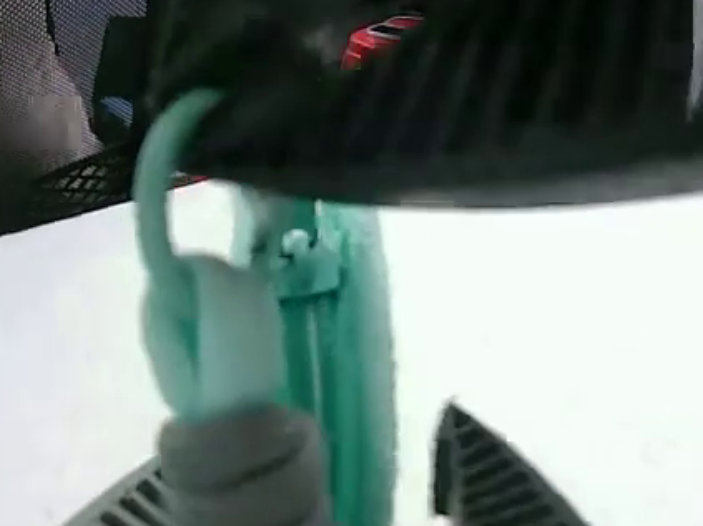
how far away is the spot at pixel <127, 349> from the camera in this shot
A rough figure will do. Approximately 403 mm
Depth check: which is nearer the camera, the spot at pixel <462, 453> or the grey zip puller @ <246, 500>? The grey zip puller @ <246, 500>
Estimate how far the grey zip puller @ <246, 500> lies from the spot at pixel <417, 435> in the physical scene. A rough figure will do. Approximately 307 mm
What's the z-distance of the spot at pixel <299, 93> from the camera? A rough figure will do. Approximately 70 mm
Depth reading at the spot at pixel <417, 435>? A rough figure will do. Approximately 378 mm
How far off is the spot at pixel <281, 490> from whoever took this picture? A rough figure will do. Approximately 81 mm
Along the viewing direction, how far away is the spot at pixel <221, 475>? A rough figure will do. Approximately 79 mm
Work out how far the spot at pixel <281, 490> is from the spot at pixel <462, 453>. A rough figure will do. Approximately 41 mm
